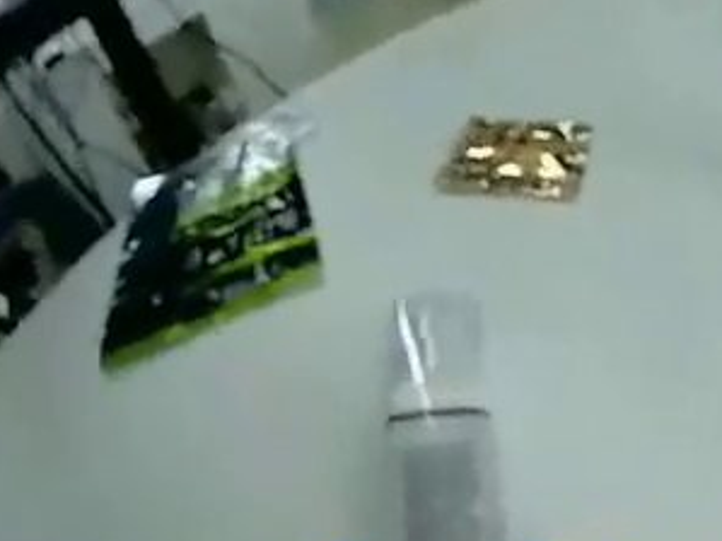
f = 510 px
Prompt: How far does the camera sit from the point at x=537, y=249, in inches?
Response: 7.2

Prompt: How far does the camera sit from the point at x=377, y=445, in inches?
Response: 5.9

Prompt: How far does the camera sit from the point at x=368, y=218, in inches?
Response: 9.0

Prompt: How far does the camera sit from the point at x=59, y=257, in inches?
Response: 55.4

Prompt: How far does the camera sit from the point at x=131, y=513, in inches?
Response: 6.3

